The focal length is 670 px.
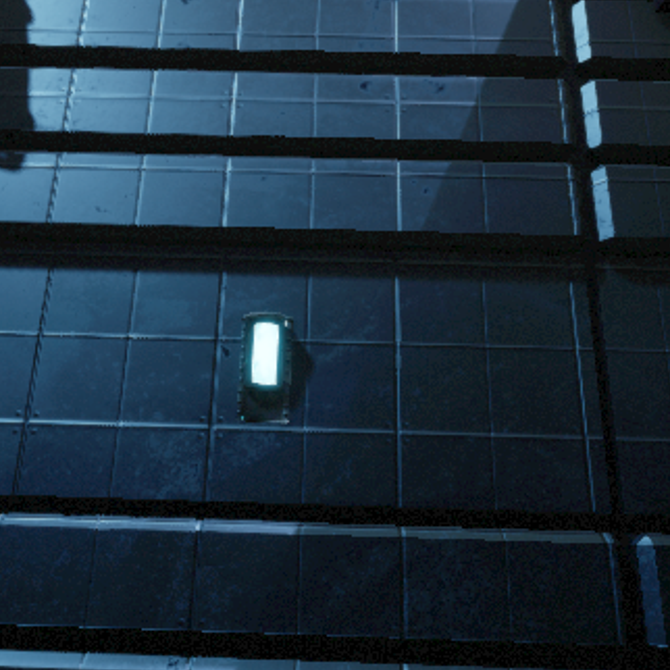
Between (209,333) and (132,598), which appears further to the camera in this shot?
(209,333)

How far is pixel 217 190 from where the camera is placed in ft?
19.0

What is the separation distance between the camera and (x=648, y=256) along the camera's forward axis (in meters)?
5.95

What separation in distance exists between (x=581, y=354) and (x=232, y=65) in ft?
13.7

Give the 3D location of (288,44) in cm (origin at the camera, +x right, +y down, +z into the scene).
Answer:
(-46, -276, 630)

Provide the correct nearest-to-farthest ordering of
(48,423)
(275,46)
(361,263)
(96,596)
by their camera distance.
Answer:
1. (96,596)
2. (48,423)
3. (361,263)
4. (275,46)

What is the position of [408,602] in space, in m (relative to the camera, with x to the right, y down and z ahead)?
(0.52, 1.91, 4.79)

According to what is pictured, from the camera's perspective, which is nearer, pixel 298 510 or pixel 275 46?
pixel 298 510

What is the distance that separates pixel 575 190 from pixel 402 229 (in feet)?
5.16

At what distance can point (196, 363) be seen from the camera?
5.50 metres

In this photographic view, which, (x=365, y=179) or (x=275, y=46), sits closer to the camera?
(x=365, y=179)

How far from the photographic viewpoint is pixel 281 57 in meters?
6.31

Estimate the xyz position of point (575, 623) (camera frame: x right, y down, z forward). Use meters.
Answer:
(1.69, 2.04, 4.79)

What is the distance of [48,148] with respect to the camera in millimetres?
6029

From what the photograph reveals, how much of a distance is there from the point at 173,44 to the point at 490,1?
3.09m

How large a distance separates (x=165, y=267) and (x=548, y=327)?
3330 mm

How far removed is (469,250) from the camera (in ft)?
19.3

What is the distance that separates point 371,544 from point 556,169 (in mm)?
3600

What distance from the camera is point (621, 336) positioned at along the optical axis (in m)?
5.72

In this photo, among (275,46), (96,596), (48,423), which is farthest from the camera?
(275,46)

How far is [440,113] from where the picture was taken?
612cm

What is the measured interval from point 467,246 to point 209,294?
226 cm

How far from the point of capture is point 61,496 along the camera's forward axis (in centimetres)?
512
